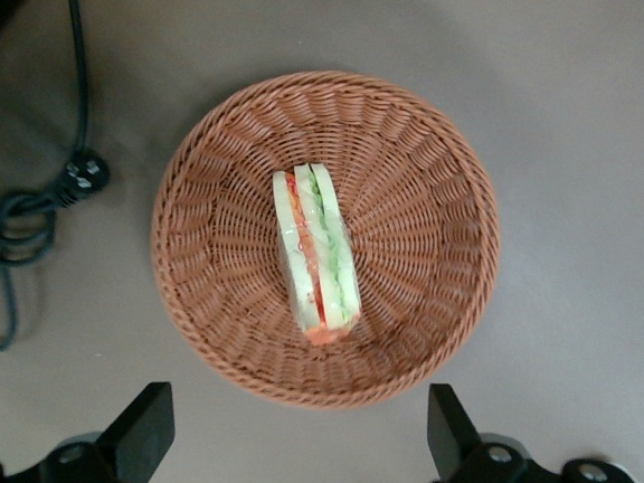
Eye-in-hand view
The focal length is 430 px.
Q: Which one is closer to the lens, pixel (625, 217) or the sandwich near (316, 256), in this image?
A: The sandwich near (316, 256).
